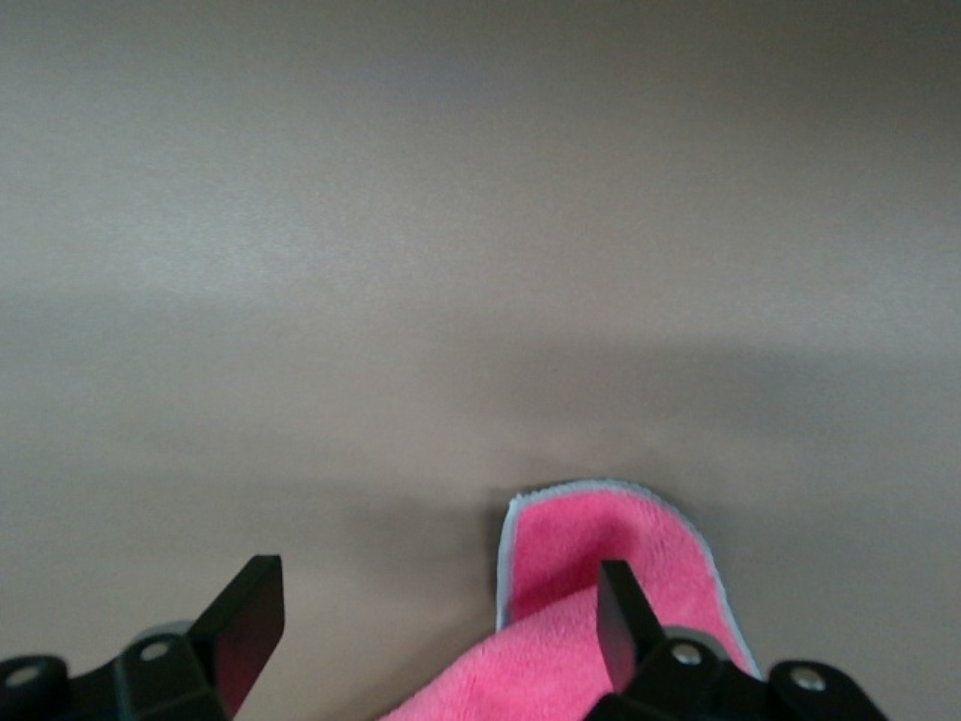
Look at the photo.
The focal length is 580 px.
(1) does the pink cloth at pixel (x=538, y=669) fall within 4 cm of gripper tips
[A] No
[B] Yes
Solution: A
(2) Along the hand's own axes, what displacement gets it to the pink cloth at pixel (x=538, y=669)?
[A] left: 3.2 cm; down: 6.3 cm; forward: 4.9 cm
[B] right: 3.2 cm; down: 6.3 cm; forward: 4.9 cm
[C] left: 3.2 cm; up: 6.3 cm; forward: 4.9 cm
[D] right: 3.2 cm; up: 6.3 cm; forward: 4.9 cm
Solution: B
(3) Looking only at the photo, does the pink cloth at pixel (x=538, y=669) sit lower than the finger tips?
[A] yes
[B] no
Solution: A
